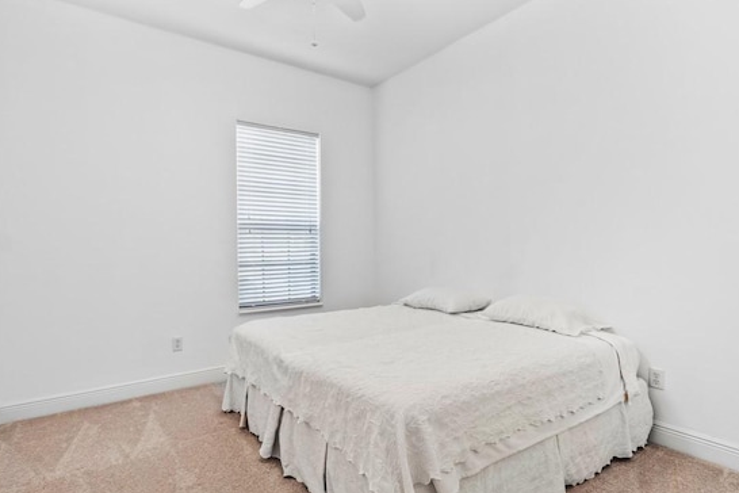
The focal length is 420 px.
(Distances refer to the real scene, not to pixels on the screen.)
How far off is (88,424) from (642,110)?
3882 millimetres

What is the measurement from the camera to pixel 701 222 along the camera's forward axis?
2.29m

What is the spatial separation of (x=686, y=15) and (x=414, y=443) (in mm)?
2578

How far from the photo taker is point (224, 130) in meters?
3.57

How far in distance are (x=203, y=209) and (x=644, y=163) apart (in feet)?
10.2

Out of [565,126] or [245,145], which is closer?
[565,126]

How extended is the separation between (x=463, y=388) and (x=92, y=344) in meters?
2.71

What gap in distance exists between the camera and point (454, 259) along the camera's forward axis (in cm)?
368

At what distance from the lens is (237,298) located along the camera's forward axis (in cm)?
363

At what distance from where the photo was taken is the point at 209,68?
3.49 meters

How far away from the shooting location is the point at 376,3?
9.82 ft

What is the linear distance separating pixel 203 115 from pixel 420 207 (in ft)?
6.77

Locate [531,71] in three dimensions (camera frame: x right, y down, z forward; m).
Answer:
(1.14, -1.24, 3.10)

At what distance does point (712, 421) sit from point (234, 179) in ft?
11.7

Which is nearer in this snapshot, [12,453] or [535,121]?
[12,453]

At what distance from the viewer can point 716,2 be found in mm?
2251

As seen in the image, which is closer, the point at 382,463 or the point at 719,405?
the point at 382,463

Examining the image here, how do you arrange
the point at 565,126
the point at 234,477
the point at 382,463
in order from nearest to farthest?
the point at 382,463, the point at 234,477, the point at 565,126

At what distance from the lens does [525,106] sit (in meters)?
3.13

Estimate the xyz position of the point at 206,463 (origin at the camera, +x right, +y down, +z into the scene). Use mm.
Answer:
(-868, 1154, 2170)

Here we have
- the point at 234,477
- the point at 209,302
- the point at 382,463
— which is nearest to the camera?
the point at 382,463

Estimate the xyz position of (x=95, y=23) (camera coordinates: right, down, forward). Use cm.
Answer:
(-198, -161, 300)

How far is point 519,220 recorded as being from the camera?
10.4 ft
